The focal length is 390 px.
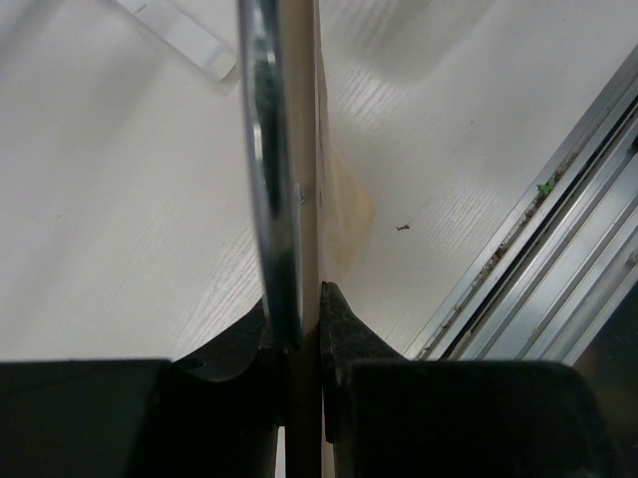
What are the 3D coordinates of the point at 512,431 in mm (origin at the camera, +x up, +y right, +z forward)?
(-15, 15, 31)

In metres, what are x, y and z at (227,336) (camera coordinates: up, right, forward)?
(-0.022, -0.022, 0.092)

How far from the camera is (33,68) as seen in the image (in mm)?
364

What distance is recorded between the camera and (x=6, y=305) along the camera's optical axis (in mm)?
368

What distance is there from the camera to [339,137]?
36.1 cm

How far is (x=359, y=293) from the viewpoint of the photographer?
1.189 feet

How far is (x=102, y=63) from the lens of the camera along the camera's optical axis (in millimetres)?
363

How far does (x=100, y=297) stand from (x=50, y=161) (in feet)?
0.449

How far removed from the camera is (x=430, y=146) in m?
0.360

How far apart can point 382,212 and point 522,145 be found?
0.473 feet

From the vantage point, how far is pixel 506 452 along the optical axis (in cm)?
3.0

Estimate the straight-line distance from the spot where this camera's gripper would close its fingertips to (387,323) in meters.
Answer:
0.230

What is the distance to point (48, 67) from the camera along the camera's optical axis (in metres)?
0.364

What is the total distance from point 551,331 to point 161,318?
1.191 feet

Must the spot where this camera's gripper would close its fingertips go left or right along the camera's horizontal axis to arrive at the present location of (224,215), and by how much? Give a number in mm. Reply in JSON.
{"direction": "left", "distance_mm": 85}

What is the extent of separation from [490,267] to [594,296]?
0.318 feet

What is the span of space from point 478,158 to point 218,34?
268mm

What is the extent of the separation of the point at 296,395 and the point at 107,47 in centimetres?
39.9

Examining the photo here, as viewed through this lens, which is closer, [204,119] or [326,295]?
[326,295]

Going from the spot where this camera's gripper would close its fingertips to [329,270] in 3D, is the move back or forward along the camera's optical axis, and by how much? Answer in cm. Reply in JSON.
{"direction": "forward", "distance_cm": 20.6}

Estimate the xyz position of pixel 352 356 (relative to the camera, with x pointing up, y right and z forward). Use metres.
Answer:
(-0.023, 0.006, 0.079)

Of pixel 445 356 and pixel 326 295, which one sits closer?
pixel 326 295

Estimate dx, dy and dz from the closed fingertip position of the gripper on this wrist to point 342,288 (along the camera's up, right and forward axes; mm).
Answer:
(-24, 25, 213)

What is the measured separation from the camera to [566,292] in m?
0.357

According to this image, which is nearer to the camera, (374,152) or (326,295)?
(326,295)
